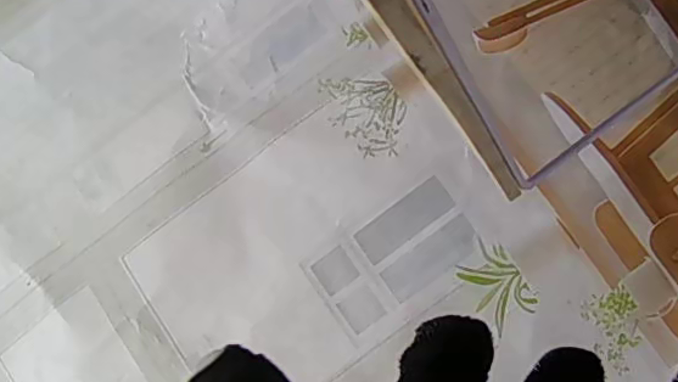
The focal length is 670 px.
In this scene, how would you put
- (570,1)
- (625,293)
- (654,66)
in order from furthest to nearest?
(570,1) > (654,66) > (625,293)

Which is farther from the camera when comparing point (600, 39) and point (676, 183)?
point (600, 39)

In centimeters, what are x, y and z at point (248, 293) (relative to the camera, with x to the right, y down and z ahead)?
(-8.2, 9.9, 64.9)

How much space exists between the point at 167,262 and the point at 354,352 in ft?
0.682

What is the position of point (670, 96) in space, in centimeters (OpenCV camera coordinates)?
(29.4, -8.6, 57.2)

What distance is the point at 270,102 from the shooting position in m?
0.695

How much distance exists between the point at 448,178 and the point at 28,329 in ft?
1.464

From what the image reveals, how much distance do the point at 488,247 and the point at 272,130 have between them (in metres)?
0.242

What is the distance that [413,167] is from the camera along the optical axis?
2.068 feet

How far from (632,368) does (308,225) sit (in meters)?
0.327

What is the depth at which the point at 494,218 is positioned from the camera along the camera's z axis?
59.4 centimetres

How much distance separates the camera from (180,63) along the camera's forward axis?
0.739m

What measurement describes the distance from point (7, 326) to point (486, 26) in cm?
55.9

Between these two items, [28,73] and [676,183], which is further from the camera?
[28,73]

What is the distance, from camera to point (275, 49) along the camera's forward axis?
70.9cm

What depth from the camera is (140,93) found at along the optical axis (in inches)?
29.34

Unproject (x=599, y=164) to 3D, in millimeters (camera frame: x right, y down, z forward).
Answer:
(233, -25, 577)

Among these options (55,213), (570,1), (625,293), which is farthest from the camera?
(55,213)

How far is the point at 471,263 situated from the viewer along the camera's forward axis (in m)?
0.590

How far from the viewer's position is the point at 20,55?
80.9cm

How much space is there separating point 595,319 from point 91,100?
0.550 meters

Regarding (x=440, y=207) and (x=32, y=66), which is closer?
(x=440, y=207)

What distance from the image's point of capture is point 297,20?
710 mm
